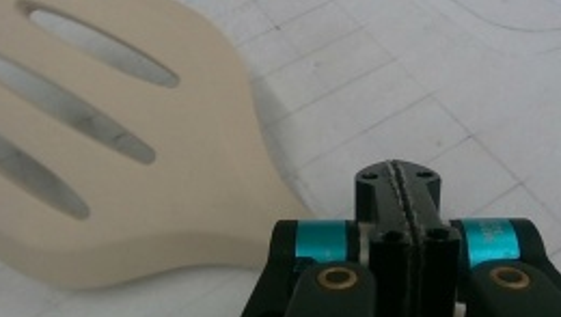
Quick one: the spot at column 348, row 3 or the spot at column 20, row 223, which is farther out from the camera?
The spot at column 348, row 3.

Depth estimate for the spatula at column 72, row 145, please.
Approx. 11.1 cm.

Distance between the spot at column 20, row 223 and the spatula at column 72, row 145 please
Approx. 2.5 cm.

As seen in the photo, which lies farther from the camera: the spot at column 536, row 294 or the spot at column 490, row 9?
The spot at column 490, row 9.

